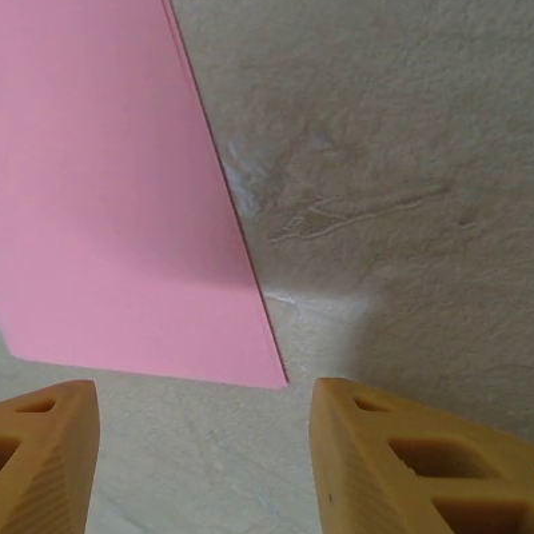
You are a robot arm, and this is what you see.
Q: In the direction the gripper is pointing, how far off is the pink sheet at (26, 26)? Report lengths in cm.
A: Approximately 4.6 cm.
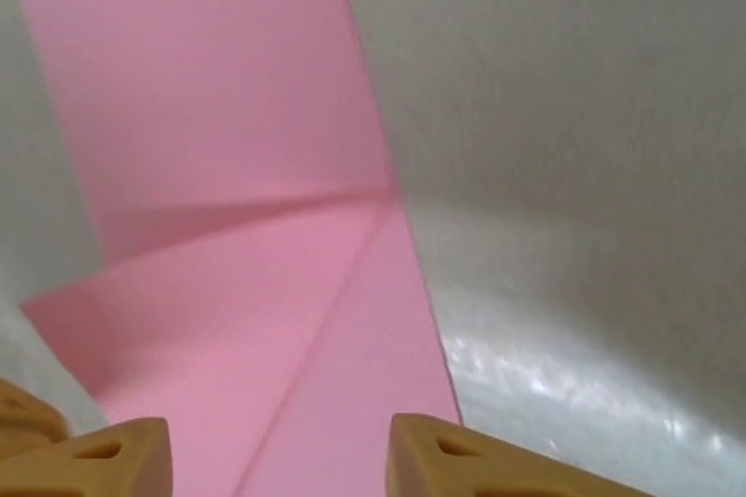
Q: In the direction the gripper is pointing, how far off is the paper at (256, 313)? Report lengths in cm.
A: Approximately 5.7 cm.
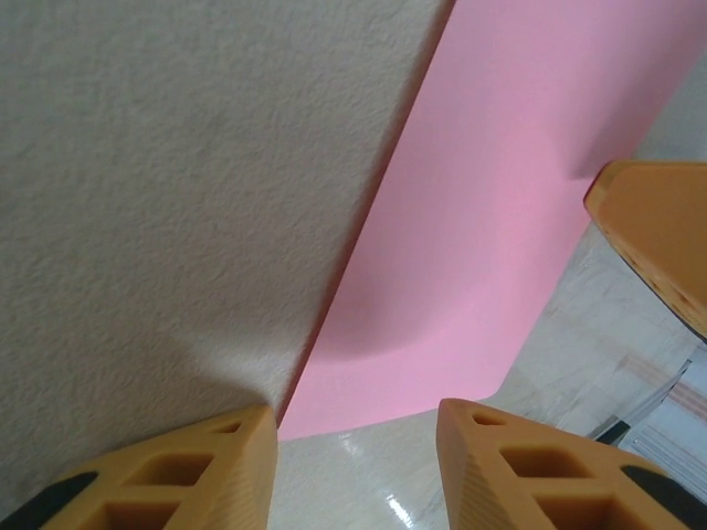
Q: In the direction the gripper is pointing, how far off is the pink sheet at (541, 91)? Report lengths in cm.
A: Approximately 3.0 cm.
